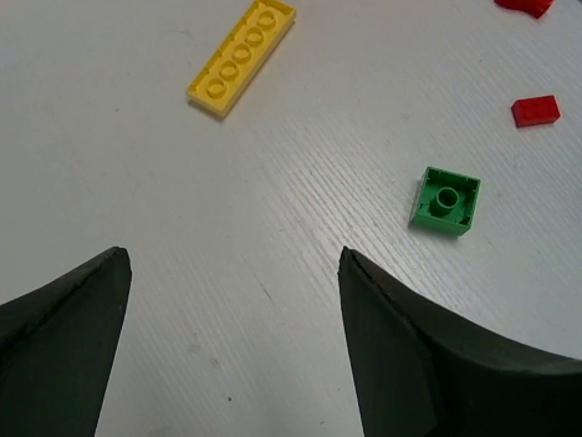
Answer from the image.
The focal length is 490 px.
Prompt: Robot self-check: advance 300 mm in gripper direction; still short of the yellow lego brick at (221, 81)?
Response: No.

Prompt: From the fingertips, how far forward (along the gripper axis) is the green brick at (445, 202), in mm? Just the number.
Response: 110

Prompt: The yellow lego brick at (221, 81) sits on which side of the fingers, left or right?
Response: left

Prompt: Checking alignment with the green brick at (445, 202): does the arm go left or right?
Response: right

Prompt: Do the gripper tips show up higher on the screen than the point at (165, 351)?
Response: Yes.

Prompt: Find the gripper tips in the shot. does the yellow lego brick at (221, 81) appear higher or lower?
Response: Higher.

